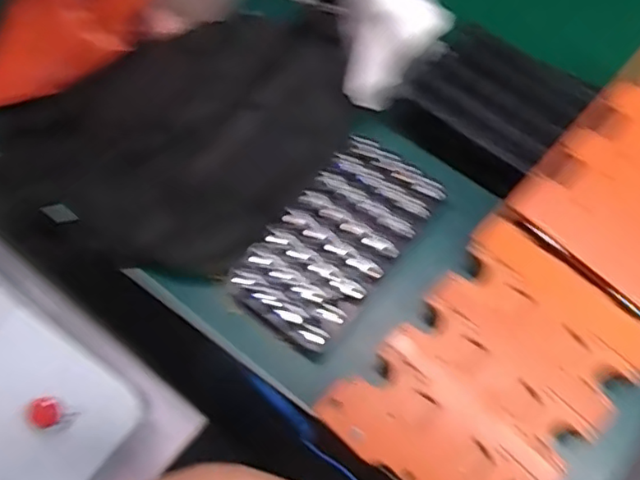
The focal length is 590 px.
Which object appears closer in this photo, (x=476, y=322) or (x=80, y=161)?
(x=476, y=322)

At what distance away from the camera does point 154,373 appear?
2.471 ft

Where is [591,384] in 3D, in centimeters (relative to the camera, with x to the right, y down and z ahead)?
(21.2, 11.3, 45.6)

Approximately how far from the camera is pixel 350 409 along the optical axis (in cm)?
46.3

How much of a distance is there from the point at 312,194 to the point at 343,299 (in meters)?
0.100

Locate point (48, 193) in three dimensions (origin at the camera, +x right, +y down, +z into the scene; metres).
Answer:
(-0.267, -0.046, 0.591)

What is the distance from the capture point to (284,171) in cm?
54.8

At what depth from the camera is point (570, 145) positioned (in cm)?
50.5

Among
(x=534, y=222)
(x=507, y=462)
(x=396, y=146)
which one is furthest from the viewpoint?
(x=396, y=146)

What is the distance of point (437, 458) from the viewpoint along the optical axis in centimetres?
44.5

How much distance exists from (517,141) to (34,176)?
466 mm

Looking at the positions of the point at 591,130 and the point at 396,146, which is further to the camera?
the point at 396,146

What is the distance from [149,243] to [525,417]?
1.180 feet

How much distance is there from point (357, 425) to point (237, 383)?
350 mm

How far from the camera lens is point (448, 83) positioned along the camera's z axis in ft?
1.789

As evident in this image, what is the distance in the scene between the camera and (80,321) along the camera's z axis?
0.711m

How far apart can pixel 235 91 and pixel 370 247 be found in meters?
0.202

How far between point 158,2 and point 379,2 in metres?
0.227

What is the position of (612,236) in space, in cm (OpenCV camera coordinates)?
(24.4, -0.3, 48.9)

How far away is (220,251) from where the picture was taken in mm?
546

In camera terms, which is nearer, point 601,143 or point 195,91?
point 601,143

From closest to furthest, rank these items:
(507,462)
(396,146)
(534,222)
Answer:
(507,462) → (534,222) → (396,146)

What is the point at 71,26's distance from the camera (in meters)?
0.591
